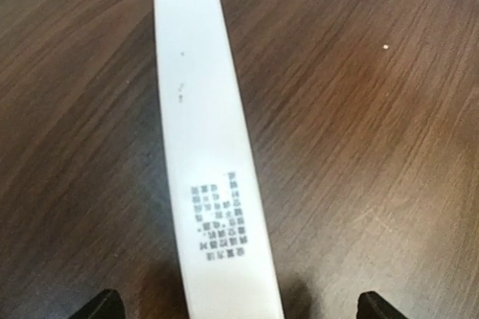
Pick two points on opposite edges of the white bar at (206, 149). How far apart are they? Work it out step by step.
True span ≈ 2.8 cm
Opposite edges: (165, 157), (248, 142)
Apparent span = √((248 − 165)² + (157 − 142)²) = 84 px
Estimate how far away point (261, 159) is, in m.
0.133
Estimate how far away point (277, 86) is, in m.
0.145
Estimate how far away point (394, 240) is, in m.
0.125
